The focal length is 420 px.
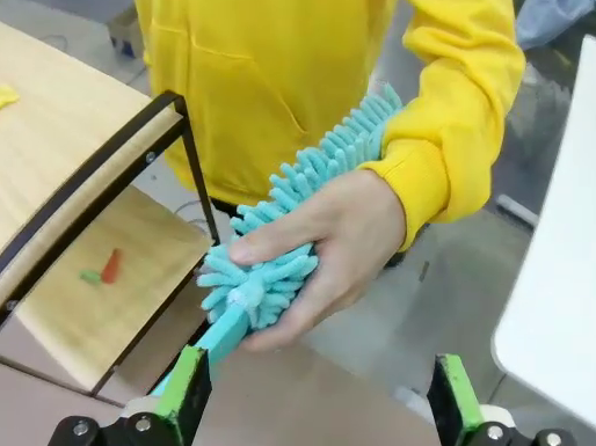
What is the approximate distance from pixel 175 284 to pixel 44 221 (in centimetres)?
20.5

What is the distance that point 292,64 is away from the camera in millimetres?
526

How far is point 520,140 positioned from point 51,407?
218.4 centimetres

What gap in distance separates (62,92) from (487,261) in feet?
5.33

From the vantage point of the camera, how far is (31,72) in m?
0.29

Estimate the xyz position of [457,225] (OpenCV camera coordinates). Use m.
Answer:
(0.658, 0.007, 1.649)

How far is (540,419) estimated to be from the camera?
754 millimetres

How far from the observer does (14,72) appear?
0.29 meters

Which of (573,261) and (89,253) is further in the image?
(573,261)

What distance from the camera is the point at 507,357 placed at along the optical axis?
1.752 ft

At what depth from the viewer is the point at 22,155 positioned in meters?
0.25

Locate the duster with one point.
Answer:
(324, 165)

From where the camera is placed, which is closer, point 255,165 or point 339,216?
point 339,216

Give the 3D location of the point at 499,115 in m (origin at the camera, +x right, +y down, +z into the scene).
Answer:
(0.183, -0.099, 0.344)

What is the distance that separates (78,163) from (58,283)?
208 millimetres

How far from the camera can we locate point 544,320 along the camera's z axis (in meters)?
0.57

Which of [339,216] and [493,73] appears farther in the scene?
[493,73]

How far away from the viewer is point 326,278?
0.825ft
